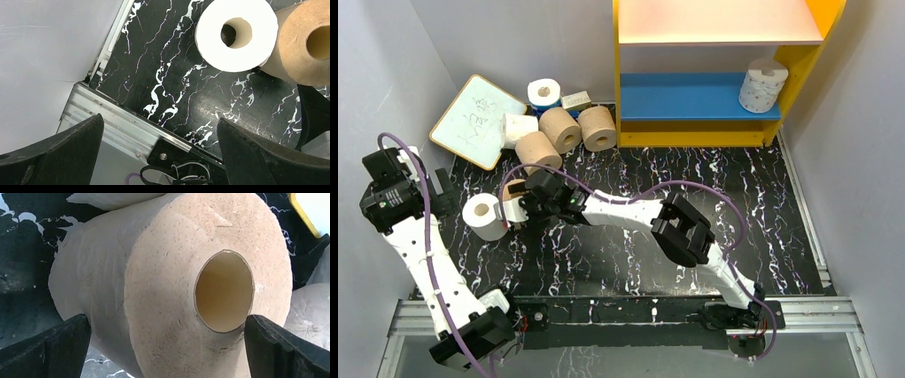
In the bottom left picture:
- fingertips → the tan roll at (160, 254): 41 millimeters
